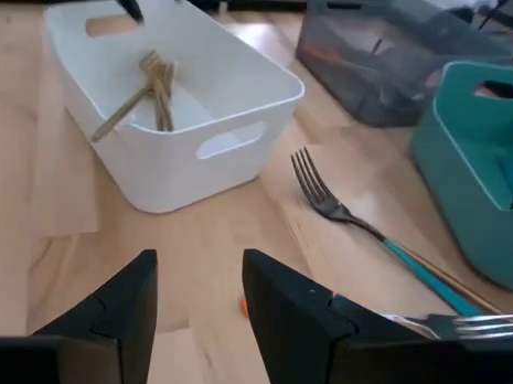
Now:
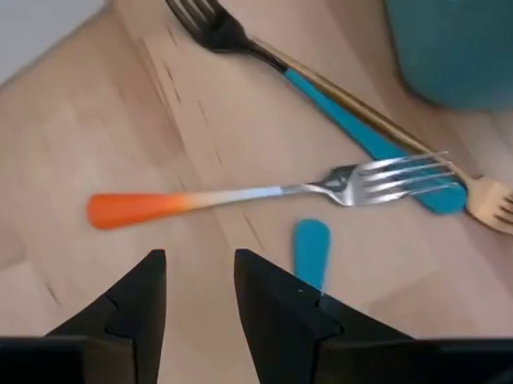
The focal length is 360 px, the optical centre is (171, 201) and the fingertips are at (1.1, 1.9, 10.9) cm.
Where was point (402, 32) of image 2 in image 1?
[466, 234]
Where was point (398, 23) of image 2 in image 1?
[461, 229]
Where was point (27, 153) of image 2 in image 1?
[196, 253]
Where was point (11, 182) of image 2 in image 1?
[183, 269]
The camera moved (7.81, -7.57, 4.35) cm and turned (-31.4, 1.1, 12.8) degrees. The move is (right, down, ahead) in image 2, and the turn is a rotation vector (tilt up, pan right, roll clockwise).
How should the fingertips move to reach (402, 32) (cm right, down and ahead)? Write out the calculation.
In image 1: (466, 234)
Lens distortion: small
Corrected for the turn = (466, 234) rotated by (31.4, -1.1, -12.8) degrees = (478, -54)
Shift in y = -54 − 32 = -86 px
Pixels from centre = -54 − 201 = -255 px
Depth = (focal length × move down − pixels from centre × move ahead) / shift = (360 × (-7.57) − (-255) × 4.35) / (-86) = (-2725.2 − (-1109.25)) / (-86) = -1615.95 / (-86) = 18.8 cm
Right of the camera ≈ 12.3 cm
Down from the camera ≈ -8.9 cm
From the fingertips = (right, down, depth) − fingertips = (12.3, -8.9, 18.8) − (1.1, 1.9, 10.9) = (11.2, -10.8, 7.9) cm
Between the fingers? no
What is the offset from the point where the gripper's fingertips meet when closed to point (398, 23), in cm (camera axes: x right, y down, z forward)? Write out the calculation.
In image 1: (461, 229)
Lens distortion: small
Corrected for the turn = (461, 229) rotated by (31.4, -1.1, -12.8) degrees = (474, -60)
Shift in y = -60 − 23 = -83 px
Pixels from centre = -60 − 201 = -261 px
Depth = (focal length × move down − pixels from centre × move ahead) / shift = (360 × (-7.57) − (-261) × 4.35) / (-83) = (-2725.2 − (-1135.35)) / (-83) = -1589.85 / (-83) = 19.2 cm
Right of the camera ≈ 12.3 cm
Down from the camera ≈ -9.6 cm
From the fingertips = (right, down, depth) − fingertips = (12.3, -9.6, 19.2) − (1.1, 1.9, 10.9) = (11.2, -11.5, 8.3) cm
Between the fingers? no
